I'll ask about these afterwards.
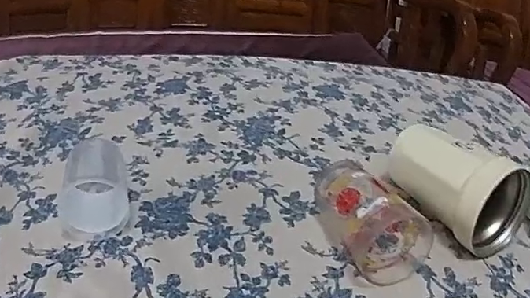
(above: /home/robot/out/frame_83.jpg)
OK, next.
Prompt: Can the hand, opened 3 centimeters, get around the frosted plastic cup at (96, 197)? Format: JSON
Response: {"answer": false}

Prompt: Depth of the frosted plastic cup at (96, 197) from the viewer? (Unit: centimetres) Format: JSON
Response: {"answer_cm": 38.8}

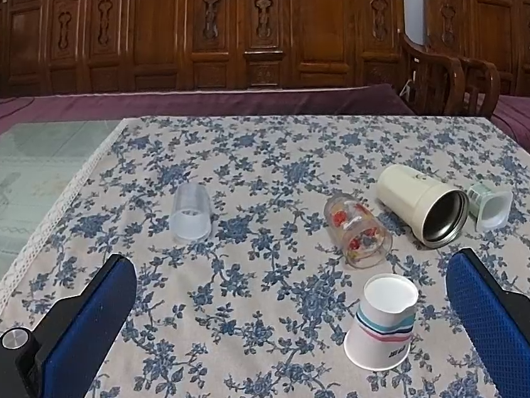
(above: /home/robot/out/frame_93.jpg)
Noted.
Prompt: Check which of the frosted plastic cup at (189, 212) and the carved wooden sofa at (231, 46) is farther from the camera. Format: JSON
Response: {"answer": "carved wooden sofa"}

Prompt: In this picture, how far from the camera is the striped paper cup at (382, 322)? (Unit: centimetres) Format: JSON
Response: {"answer_cm": 31.7}

